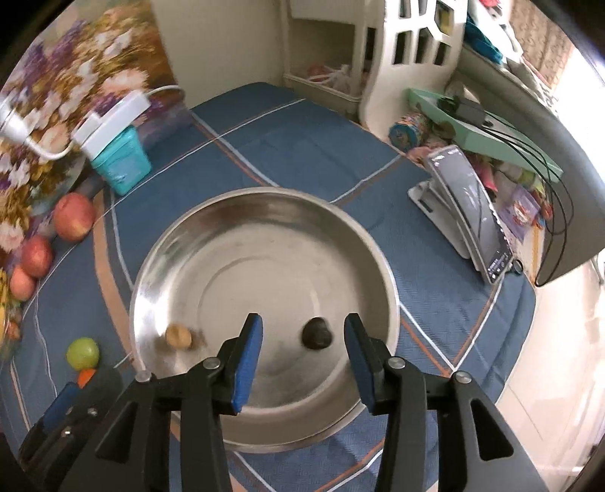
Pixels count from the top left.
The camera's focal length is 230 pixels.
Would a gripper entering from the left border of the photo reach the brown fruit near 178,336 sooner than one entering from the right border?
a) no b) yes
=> b
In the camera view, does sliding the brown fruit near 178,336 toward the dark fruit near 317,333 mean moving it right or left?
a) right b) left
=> a
